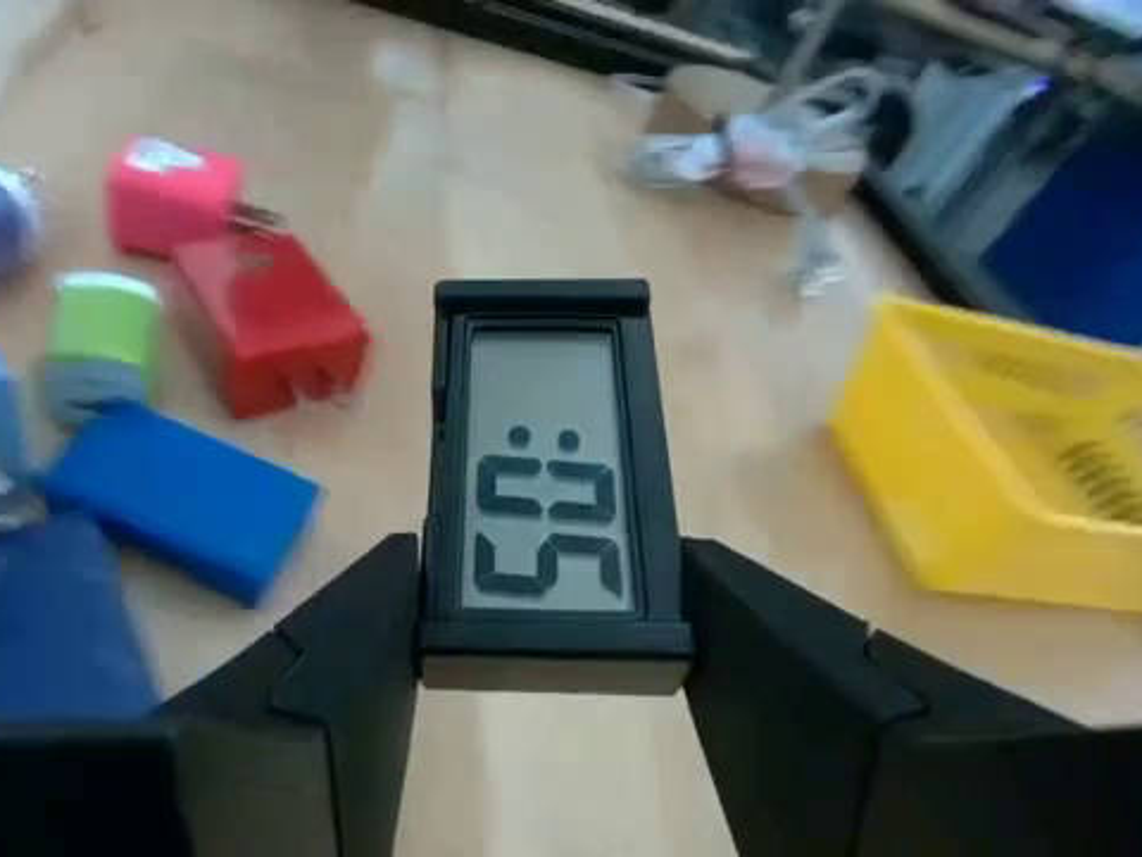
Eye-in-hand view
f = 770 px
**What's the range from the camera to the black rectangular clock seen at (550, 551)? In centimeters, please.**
10.2

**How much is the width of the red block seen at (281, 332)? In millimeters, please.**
49

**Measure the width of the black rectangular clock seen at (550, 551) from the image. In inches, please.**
1.3

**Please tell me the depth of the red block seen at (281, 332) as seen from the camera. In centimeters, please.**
23.3

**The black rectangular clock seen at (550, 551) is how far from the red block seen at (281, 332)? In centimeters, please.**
15.4

